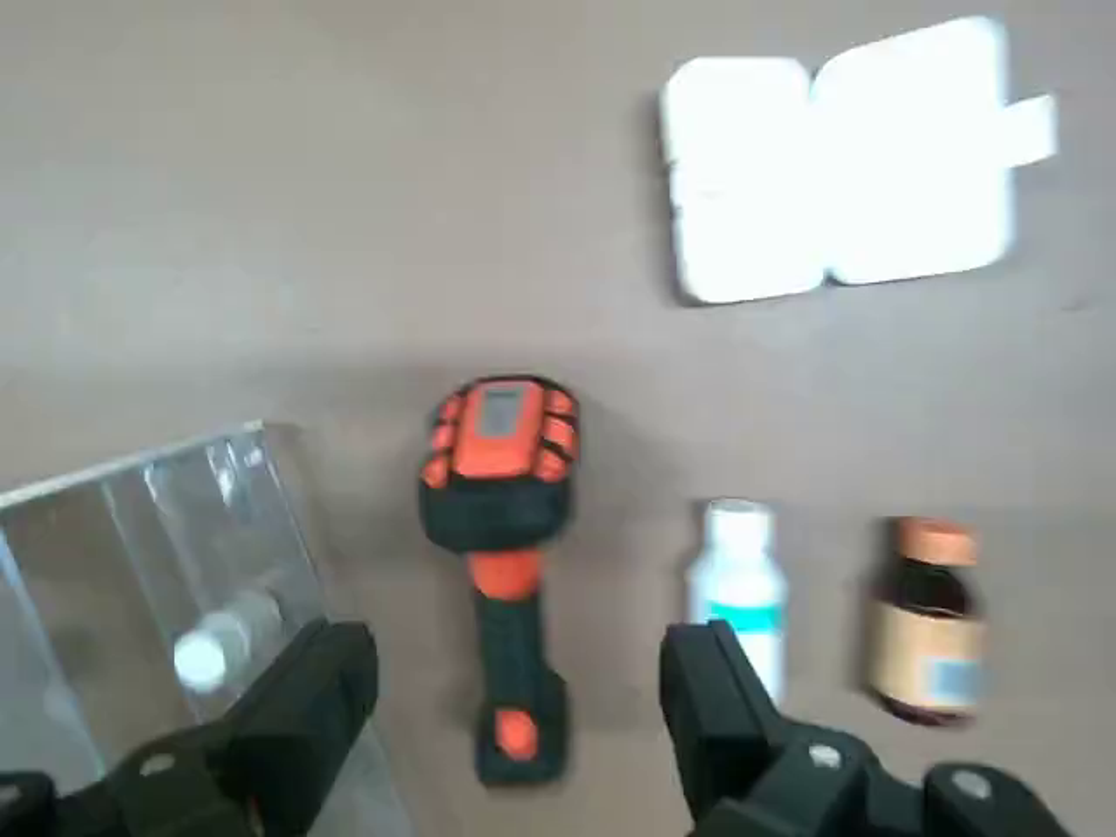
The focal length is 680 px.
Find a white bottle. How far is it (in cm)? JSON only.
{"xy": [741, 588], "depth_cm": 33.0}
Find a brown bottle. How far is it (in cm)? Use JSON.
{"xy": [932, 632], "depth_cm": 32.9}
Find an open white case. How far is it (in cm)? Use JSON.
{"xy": [837, 157], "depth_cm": 32.0}
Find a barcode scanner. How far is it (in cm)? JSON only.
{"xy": [506, 576], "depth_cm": 28.8}
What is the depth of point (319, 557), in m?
0.382
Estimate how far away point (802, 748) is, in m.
0.093
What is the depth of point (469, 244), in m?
0.351
